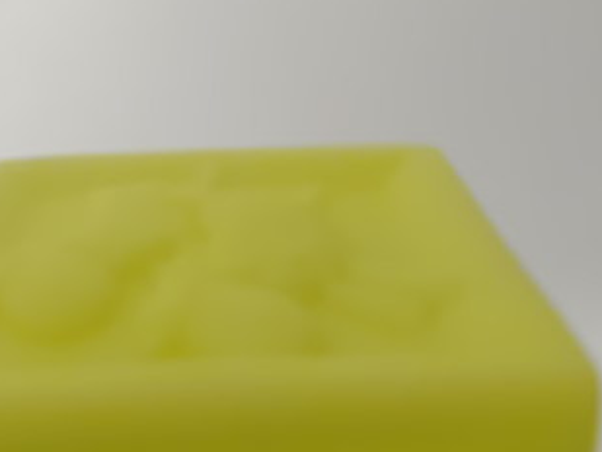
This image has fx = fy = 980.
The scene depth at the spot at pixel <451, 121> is 0.372 m.
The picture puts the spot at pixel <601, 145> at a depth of 0.377 m.
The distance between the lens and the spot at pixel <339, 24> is 0.356 m.
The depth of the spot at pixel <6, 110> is 0.360 m.
